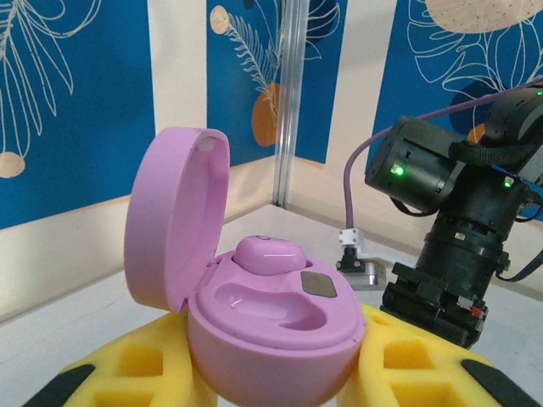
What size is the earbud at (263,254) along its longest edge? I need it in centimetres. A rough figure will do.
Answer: 2 centimetres.
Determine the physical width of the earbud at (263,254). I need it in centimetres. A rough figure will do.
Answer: 1 centimetre.
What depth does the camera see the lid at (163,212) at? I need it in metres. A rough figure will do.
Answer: 0.06 metres.
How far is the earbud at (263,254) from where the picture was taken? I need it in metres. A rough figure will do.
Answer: 0.09 metres.
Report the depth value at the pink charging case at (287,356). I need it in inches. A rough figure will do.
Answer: 2 inches.
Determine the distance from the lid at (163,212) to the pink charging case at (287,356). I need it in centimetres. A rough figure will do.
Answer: 3 centimetres.
